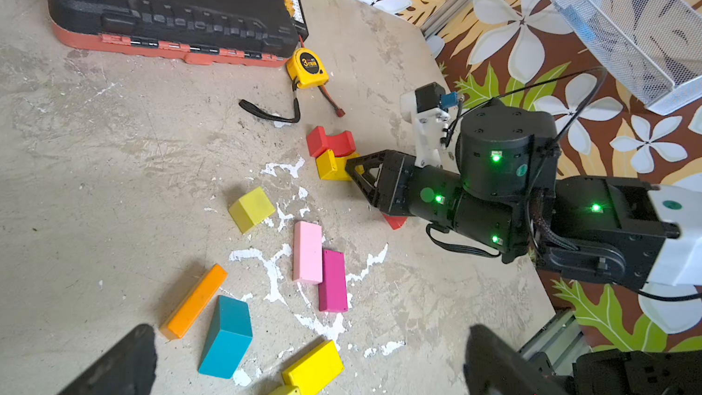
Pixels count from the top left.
If paper is unrolled rightward across the image from beyond both, which of the orange bar seen at [177, 326] or the pink bar seen at [333, 287] vanishes under it second?
Answer: The pink bar.
Which way should a virtual pan shift the view, left or right, so that the orange bar seen at [177, 326] drifts toward the centre?
Answer: Left.
Coming at the teal block seen at [230, 336] from the side opposite the gripper: is that from the left or right in the image?
Answer: Left.
